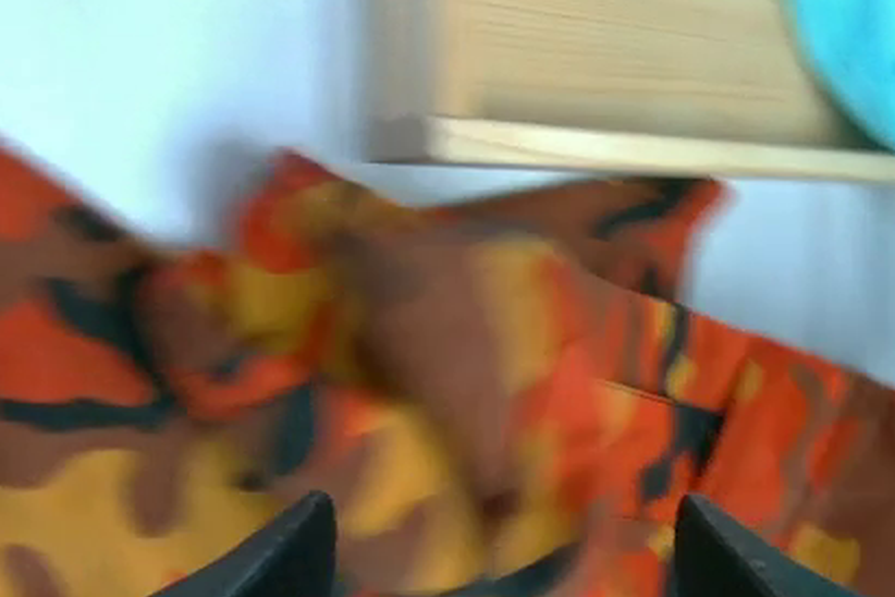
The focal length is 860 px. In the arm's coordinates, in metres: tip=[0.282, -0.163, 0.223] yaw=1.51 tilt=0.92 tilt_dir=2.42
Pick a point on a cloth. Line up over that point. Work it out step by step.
Cloth: pixel (70, 408)
Going straight down, the gripper lands at: (154, 375)
Gap right in the picture ~ -0.028 m
Gap up in the picture ~ -0.008 m
Picture right, in the arm's axes = (cos(yaw), sin(yaw)) = (cos(1.51), sin(1.51)) = (0.061, 0.998)
Picture up, in the arm's axes = (-sin(yaw), cos(yaw)) = (-0.998, 0.061)
Move = gap right * picture right + gap up * picture up = -0.028 * (0.061, 0.998) + (-0.008) * (-0.998, 0.061) = (0.006, -0.028) m
Goal = tip + move = (0.282, -0.163) + (0.006, -0.028) = (0.288, -0.191) m
Length of the move = sqrt(0.006**2 + (-0.028)**2) = 0.029 m
Lined up already (within 0.02 m)? 0.029 >= 0.02, so no
